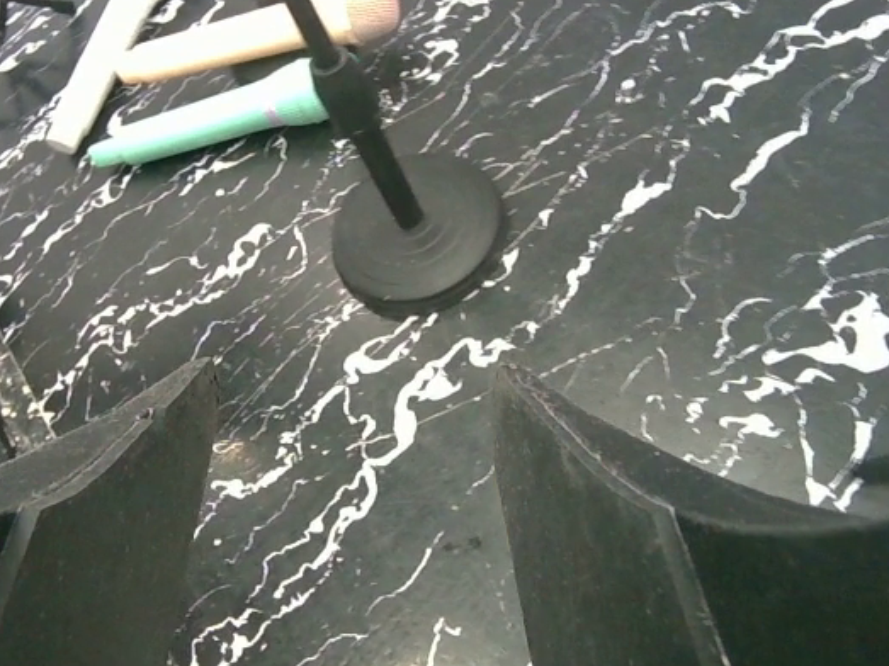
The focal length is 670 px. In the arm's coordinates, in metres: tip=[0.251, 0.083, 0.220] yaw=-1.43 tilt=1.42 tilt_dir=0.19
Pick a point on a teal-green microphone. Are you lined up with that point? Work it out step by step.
Teal-green microphone: at (279, 101)
Going straight down, the gripper lands at: (502, 541)
Error right in the picture ≈ -0.117 m
Error up in the picture ≈ 0.294 m
Picture right, in the arm's axes = (cos(yaw), sin(yaw)) = (cos(-1.43), sin(-1.43)) = (0.140, -0.990)
Picture up, in the arm's axes = (-sin(yaw), cos(yaw)) = (0.990, 0.140)
Move = error right * picture right + error up * picture up = -0.117 * (0.140, -0.990) + 0.294 * (0.990, 0.140) = (0.275, 0.157) m
New position = tip + move = (0.251, 0.083) + (0.275, 0.157) = (0.526, 0.240) m
Distance to move = sqrt(0.275^2 + 0.157^2) = 0.317 m
Lined up (within 0.02 m)? 0.317 >= 0.02, so no
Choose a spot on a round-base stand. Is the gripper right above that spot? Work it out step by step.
Round-base stand: at (408, 272)
Going straight down, the gripper lands at: (502, 541)
Error right in the picture ≈ -0.035 m
Error up in the picture ≈ 0.147 m
Picture right, in the arm's axes = (cos(yaw), sin(yaw)) = (cos(-1.43), sin(-1.43)) = (0.140, -0.990)
Picture up, in the arm's axes = (-sin(yaw), cos(yaw)) = (0.990, 0.140)
Move = error right * picture right + error up * picture up = -0.035 * (0.140, -0.990) + 0.147 * (0.990, 0.140) = (0.141, 0.055) m
New position = tip + move = (0.251, 0.083) + (0.141, 0.055) = (0.392, 0.138) m
Distance to move = sqrt(0.141^2 + 0.055^2) = 0.151 m
Lined up (within 0.02 m)? 0.151 >= 0.02, so no
